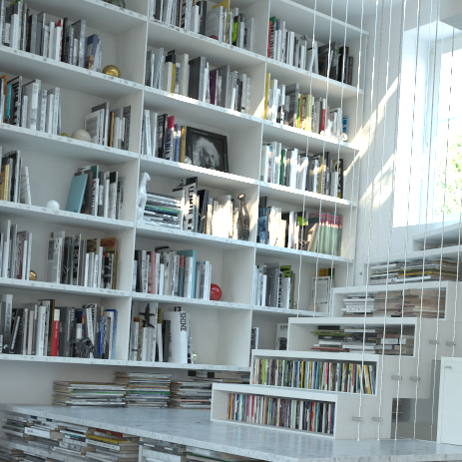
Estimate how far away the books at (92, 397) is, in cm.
479.3
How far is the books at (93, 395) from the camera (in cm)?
478.7
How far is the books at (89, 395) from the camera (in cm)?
479.7
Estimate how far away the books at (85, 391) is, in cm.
479.5
